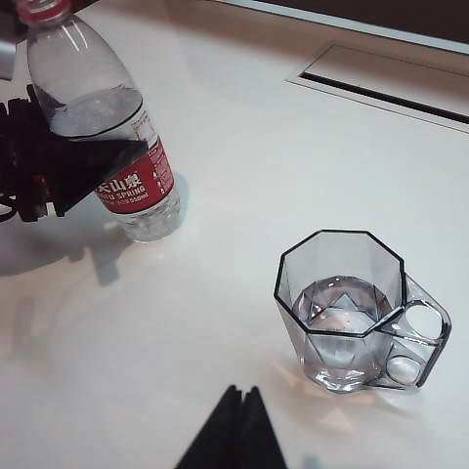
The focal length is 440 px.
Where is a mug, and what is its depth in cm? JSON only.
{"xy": [347, 282], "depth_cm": 33.3}
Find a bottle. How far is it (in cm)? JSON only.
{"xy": [89, 97], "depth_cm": 32.3}
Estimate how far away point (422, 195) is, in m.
0.446
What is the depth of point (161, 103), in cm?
61.0
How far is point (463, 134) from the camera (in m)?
0.500
